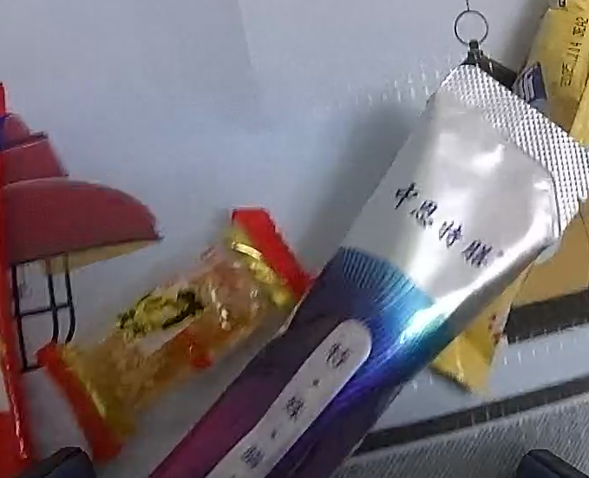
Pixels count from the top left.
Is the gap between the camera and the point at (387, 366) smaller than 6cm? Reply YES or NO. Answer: NO
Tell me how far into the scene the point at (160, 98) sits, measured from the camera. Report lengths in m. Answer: about 0.15m
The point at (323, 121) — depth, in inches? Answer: about 6in
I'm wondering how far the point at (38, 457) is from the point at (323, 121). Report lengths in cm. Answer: about 10cm
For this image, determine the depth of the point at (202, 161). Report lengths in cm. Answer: about 15cm
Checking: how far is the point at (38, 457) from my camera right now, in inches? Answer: about 5in
